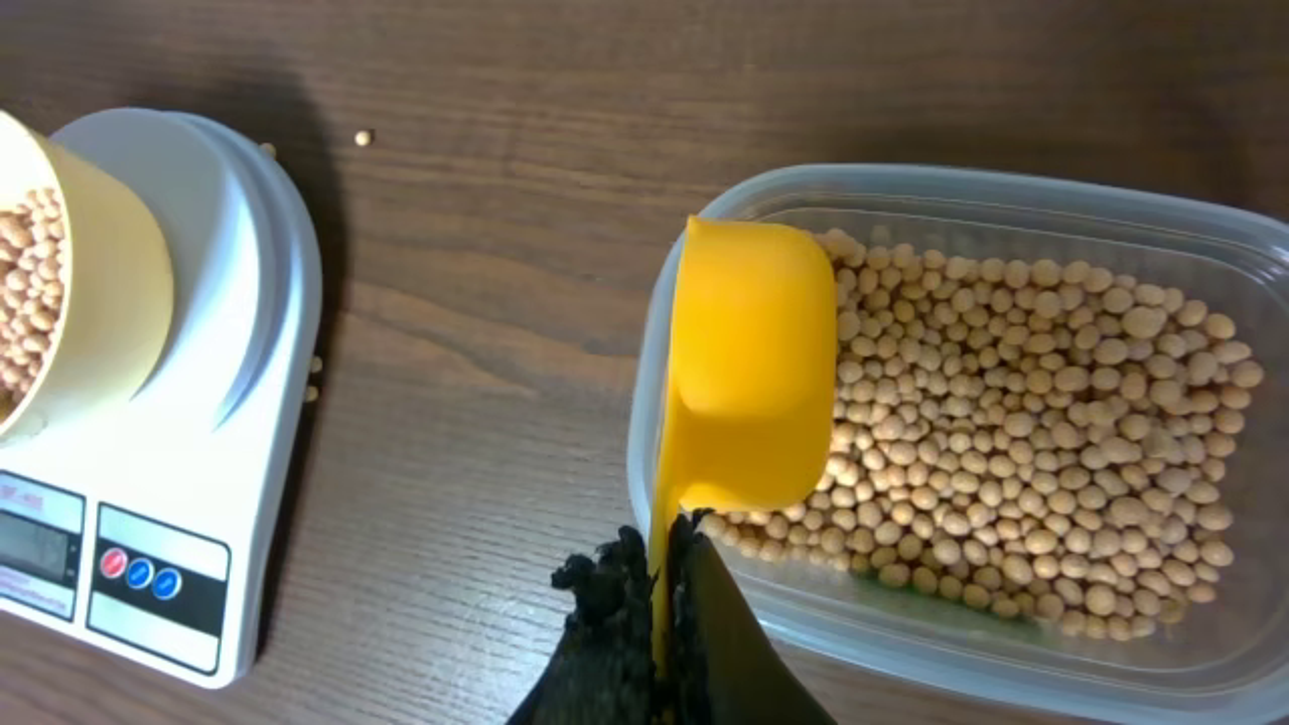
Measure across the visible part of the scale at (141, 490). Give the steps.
True size: about 21.8 cm
Edges: (114, 651), (204, 119)
Apparent size = sqrt((204 - 114)^2 + (651 - 119)^2) = 540 px
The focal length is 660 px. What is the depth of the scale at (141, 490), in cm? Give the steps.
Distance = focal length * true size / apparent size = 660 * 21.8 / 540 = 26.6 cm
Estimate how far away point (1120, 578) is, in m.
0.163
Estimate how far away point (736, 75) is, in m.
0.241
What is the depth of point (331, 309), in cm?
27.0
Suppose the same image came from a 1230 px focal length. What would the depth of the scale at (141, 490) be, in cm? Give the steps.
Distance = focal length * true size / apparent size = 1230 * 21.8 / 540 = 49.7 cm
